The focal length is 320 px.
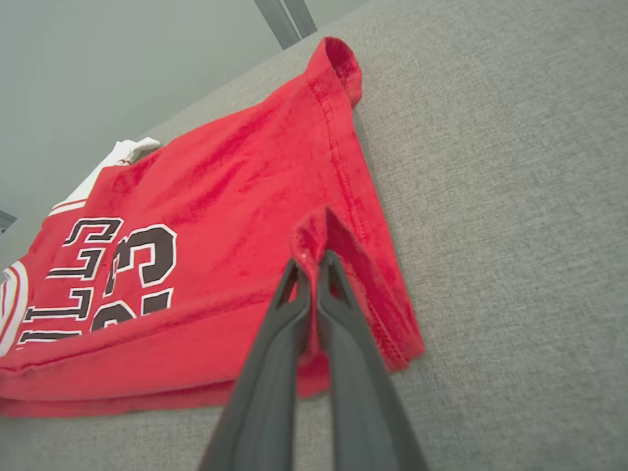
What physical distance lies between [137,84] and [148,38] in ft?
0.34

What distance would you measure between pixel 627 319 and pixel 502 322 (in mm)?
39

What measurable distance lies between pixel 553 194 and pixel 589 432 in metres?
0.09

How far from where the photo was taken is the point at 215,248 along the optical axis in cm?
20.0

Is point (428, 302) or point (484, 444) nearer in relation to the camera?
point (484, 444)

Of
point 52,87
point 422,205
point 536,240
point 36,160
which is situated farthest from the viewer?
point 36,160

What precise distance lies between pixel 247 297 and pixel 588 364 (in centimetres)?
13.5

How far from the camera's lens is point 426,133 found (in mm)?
182

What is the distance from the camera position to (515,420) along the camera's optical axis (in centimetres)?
11.1

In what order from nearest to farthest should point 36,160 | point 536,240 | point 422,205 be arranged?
point 536,240, point 422,205, point 36,160

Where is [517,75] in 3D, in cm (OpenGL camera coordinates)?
(11.1, 8.7, -17.5)

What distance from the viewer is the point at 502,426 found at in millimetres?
112

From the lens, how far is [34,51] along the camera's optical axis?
56.8cm

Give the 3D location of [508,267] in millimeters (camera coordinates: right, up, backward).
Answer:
(79, -13, -133)

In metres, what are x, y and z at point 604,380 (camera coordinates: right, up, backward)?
(0.096, -0.048, -0.106)

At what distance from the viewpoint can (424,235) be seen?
0.504ft

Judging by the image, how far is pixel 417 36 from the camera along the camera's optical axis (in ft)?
0.77

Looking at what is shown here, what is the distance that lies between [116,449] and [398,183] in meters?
0.22

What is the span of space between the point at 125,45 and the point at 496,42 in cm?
64.8

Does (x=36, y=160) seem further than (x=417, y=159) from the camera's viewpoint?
Yes

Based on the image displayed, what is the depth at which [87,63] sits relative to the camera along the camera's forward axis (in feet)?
1.97

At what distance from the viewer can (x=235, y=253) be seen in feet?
0.62

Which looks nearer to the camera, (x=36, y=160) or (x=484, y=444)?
(x=484, y=444)
